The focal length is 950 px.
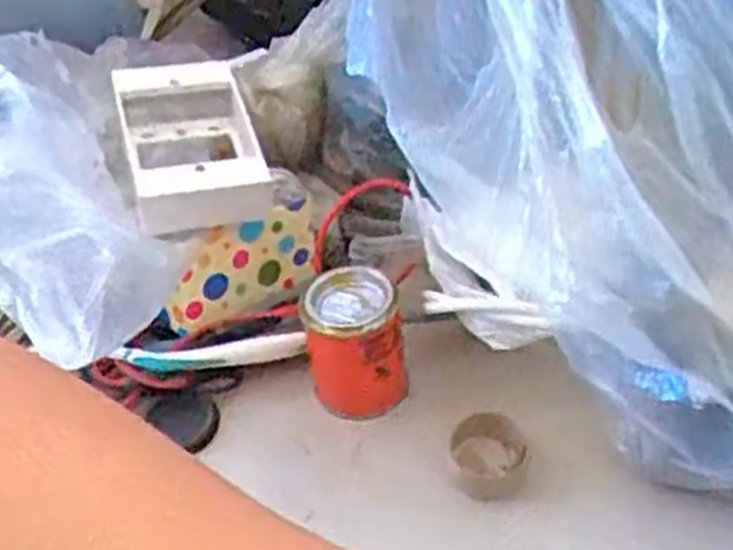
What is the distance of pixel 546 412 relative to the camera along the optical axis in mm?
522

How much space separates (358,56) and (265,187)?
0.093 metres

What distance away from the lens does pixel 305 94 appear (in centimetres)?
59.4

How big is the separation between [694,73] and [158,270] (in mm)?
291

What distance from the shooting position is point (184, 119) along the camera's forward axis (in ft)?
1.914

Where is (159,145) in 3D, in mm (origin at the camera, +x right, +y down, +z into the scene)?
(-125, -78, 578)

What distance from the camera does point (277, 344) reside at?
54.7 centimetres

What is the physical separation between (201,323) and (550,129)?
0.240 m

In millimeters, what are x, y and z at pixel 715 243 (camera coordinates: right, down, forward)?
(157, -14, 426)

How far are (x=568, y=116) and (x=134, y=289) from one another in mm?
260

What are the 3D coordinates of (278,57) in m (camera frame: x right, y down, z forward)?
(-0.058, -0.144, 0.636)

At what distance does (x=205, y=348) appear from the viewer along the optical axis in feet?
1.790

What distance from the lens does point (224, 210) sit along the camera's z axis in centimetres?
52.5

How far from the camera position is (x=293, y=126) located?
1.935ft

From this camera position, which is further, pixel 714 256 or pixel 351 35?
pixel 351 35

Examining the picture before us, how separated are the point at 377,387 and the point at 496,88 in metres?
0.174

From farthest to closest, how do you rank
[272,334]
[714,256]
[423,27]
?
1. [272,334]
2. [423,27]
3. [714,256]

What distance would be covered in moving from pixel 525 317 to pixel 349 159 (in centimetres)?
16.8

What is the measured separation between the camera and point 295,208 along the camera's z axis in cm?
55.7

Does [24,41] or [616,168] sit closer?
[616,168]

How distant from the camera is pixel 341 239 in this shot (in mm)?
594

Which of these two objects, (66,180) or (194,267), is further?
(194,267)

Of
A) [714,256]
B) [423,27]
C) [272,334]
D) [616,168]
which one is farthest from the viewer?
[272,334]
